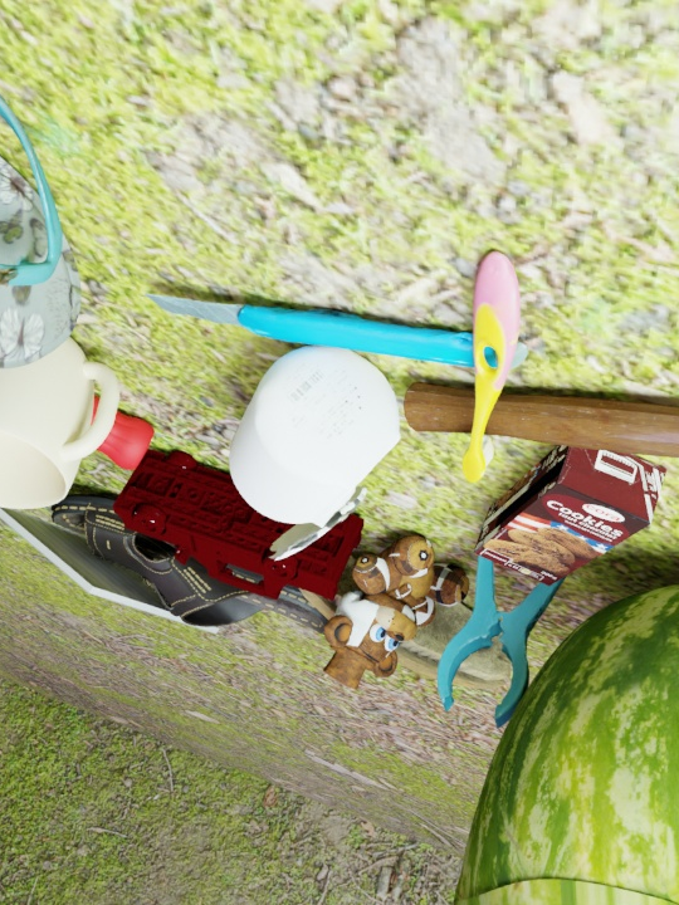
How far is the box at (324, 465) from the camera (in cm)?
64.8
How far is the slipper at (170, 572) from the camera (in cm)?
100.9
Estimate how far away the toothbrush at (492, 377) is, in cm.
51.9
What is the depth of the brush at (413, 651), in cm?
89.2
